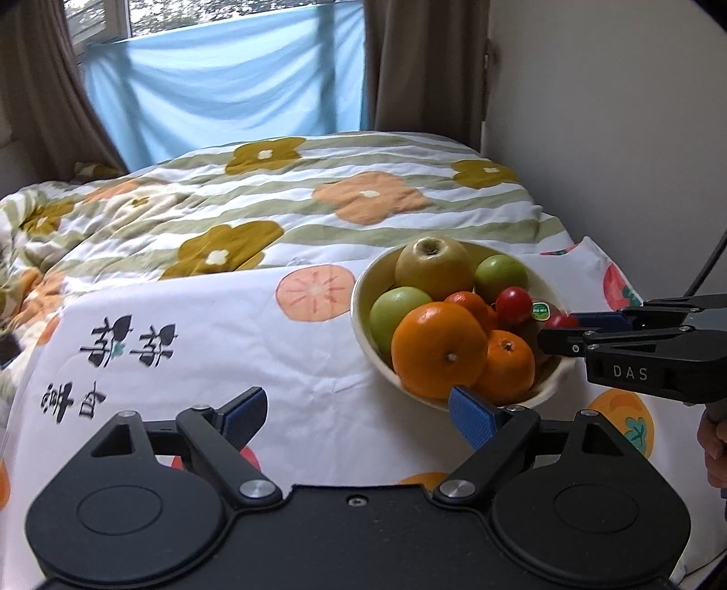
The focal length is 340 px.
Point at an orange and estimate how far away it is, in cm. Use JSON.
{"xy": [440, 343], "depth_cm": 19.1}
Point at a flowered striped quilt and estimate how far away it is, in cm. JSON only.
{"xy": [286, 201], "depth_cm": 80.7}
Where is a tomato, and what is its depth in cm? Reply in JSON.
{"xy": [513, 304], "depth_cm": 24.9}
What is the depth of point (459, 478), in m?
0.066
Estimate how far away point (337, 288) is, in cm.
34.2
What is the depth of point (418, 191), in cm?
86.8
